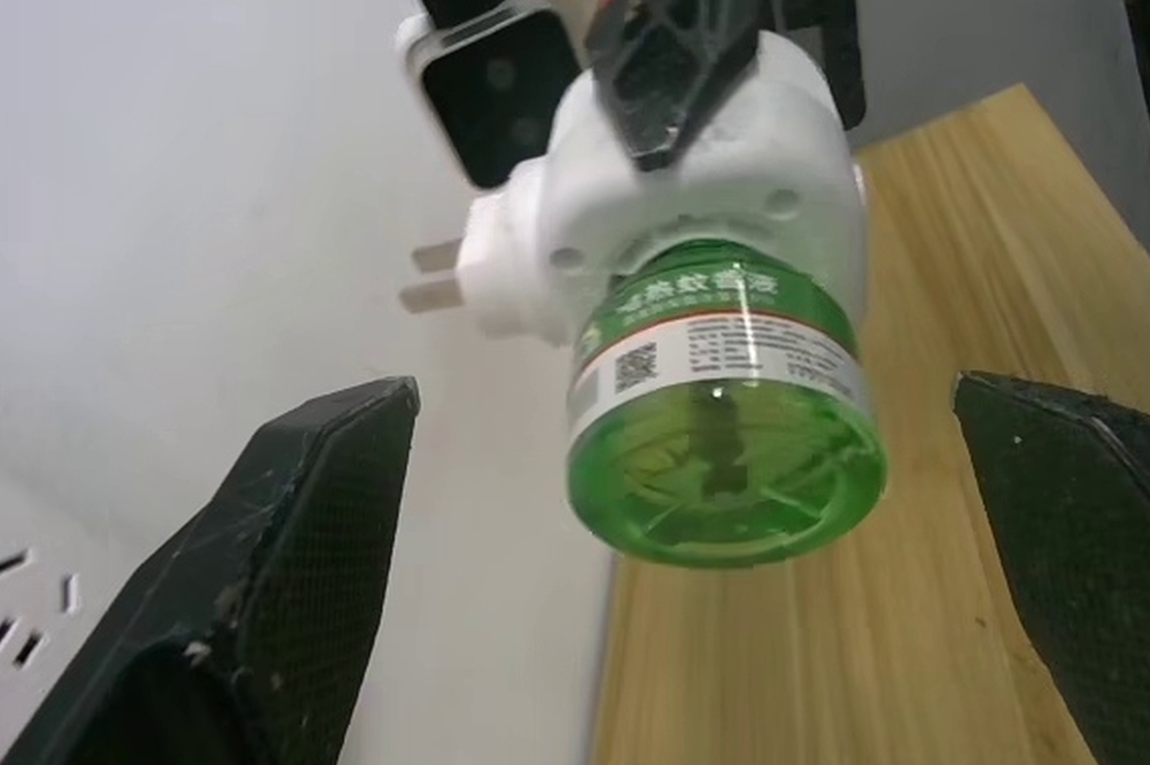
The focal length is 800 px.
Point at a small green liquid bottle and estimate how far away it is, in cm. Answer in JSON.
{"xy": [697, 353], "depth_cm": 9.6}
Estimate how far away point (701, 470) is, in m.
0.102
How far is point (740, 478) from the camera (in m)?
0.103
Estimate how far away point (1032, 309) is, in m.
0.409
